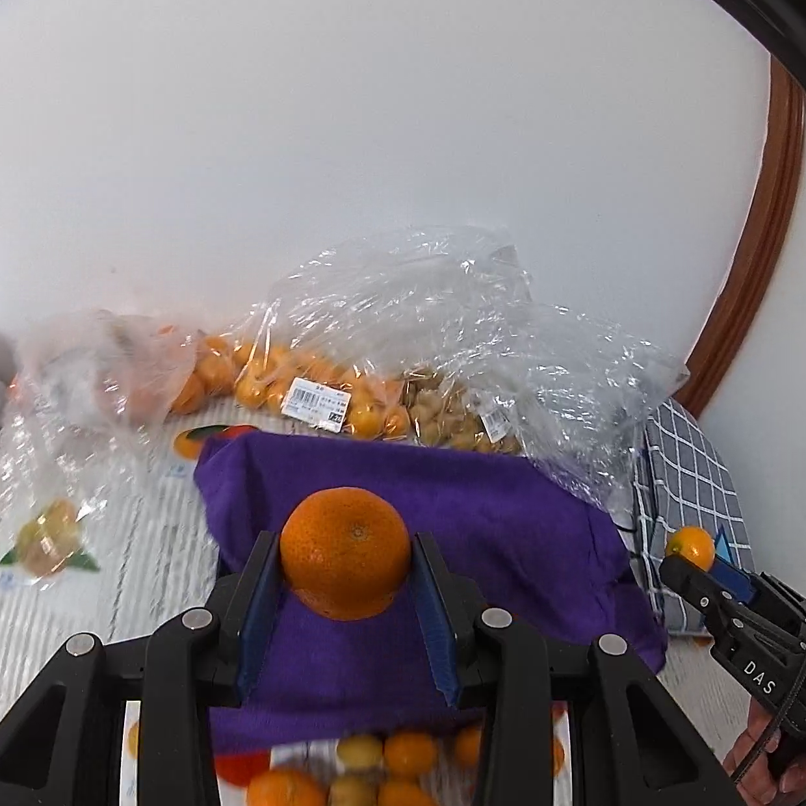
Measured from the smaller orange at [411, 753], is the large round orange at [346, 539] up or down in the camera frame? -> up
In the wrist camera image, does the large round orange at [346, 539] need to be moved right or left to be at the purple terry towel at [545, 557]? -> right
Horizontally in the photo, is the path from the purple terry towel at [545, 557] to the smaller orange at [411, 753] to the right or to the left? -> left
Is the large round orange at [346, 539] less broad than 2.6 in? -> yes
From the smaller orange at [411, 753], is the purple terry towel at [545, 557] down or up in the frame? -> up
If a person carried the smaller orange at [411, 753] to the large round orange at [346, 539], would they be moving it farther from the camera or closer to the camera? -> closer
